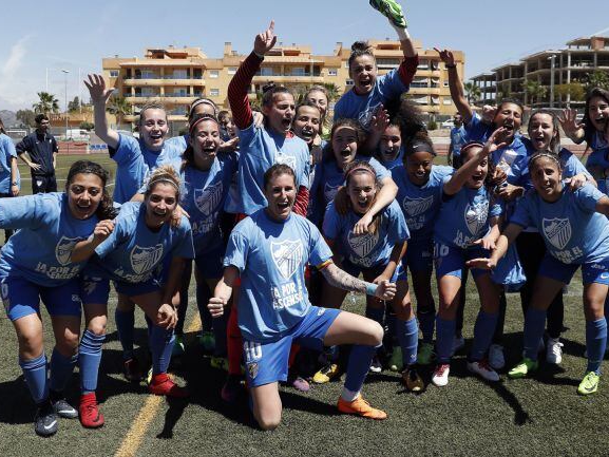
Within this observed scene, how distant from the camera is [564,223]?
438 cm

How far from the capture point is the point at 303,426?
152 inches

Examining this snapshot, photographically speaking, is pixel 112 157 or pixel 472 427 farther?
pixel 112 157

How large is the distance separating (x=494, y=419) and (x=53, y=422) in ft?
9.27

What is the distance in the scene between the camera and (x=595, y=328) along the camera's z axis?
14.2ft

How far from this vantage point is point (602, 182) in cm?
491

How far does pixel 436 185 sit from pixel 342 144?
0.81m

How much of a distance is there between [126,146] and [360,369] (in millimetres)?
2589

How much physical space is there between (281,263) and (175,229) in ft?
2.62

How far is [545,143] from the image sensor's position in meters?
4.79

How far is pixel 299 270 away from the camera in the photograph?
3.98 meters

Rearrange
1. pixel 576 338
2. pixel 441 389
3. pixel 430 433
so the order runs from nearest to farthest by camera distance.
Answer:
pixel 430 433
pixel 441 389
pixel 576 338

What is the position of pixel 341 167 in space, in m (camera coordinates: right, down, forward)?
(0.29, -0.48, 4.74)

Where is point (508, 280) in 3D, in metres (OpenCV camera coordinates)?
(1.55, 0.39, 4.55)

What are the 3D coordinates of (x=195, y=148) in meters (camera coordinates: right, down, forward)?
(-0.82, -0.60, 4.52)

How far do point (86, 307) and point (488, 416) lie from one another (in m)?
2.80

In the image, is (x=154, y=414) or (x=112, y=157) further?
(x=112, y=157)

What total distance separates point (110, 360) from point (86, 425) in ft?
4.05

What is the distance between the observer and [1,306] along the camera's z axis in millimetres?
6475

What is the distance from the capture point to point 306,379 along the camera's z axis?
4660 millimetres

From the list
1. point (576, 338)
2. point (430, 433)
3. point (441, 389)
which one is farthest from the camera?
point (576, 338)

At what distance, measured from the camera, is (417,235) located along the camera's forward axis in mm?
4841
